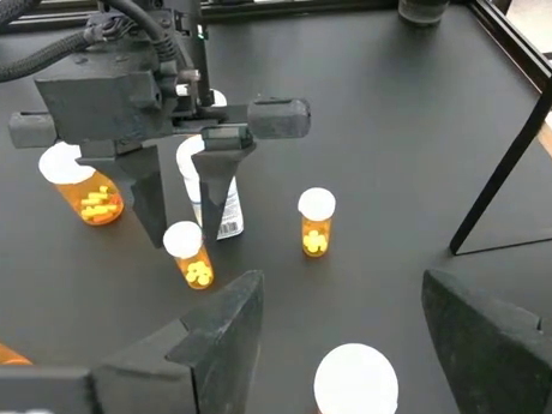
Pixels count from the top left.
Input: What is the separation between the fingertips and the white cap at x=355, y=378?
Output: The white cap at x=355, y=378 is 5 inches away.
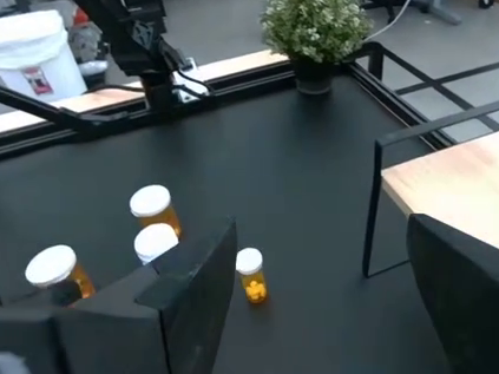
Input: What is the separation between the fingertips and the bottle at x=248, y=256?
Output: The bottle at x=248, y=256 is 11 inches away.
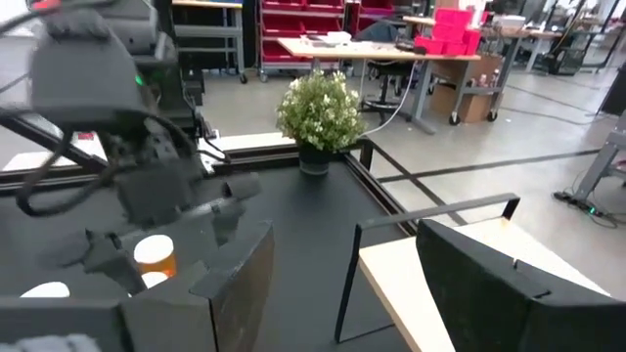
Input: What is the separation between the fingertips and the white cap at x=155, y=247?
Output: The white cap at x=155, y=247 is 15 inches away.
